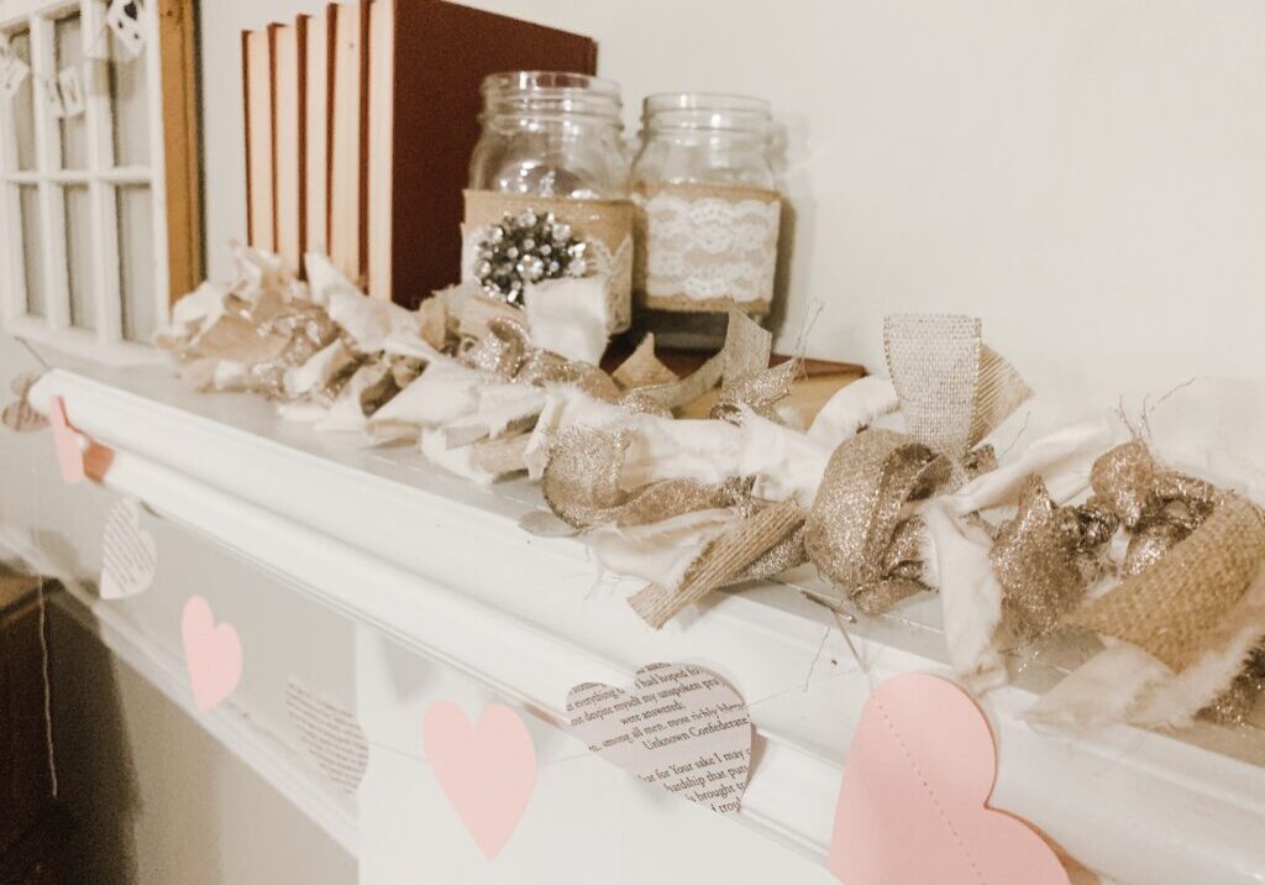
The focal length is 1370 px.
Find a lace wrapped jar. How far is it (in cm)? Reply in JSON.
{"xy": [550, 188], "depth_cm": 81.2}
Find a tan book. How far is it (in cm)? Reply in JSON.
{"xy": [292, 137], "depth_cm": 98.6}
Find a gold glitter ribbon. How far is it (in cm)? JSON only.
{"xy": [874, 517], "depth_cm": 51.8}
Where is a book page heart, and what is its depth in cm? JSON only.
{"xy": [671, 732], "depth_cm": 57.1}
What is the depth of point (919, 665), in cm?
49.6
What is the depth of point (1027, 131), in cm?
71.4
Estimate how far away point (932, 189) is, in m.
0.76
